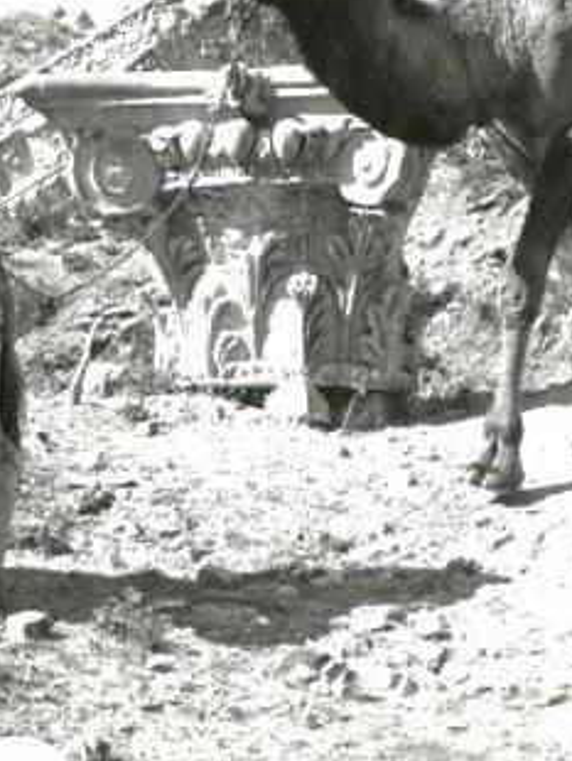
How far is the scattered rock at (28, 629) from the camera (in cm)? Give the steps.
Edges: (3, 629), (54, 624)
True size ≈ 15.5 cm
Size in pixels = sqrt((54 - 3)^2 + (629 - 624)^2) = 51 px
Focal length ≈ 2620 px
Depth = focal length * true size / size in pixels = 2620 * 15.5 / 51 = 796.3 cm
